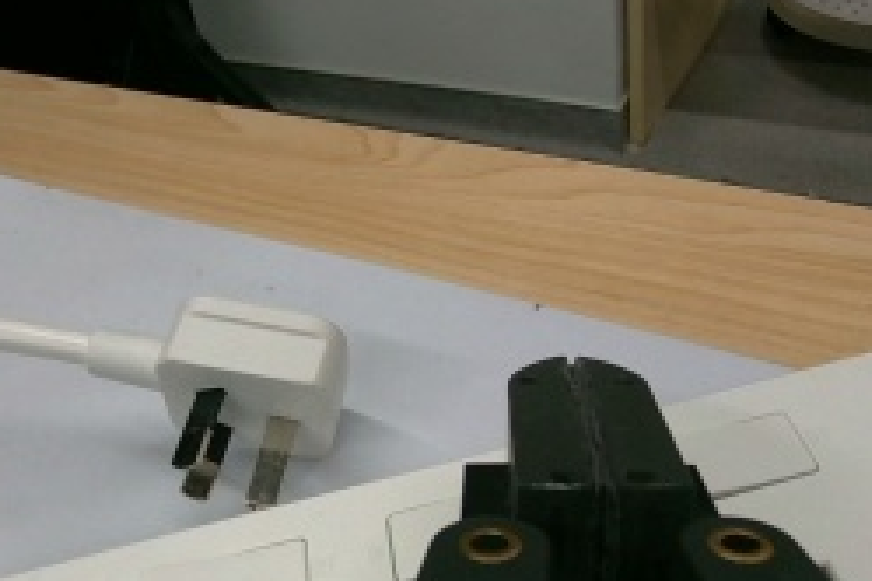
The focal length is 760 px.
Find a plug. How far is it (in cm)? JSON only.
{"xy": [253, 362], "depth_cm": 15.0}
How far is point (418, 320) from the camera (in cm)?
20.4
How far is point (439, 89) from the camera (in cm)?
149.1
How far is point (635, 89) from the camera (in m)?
1.294
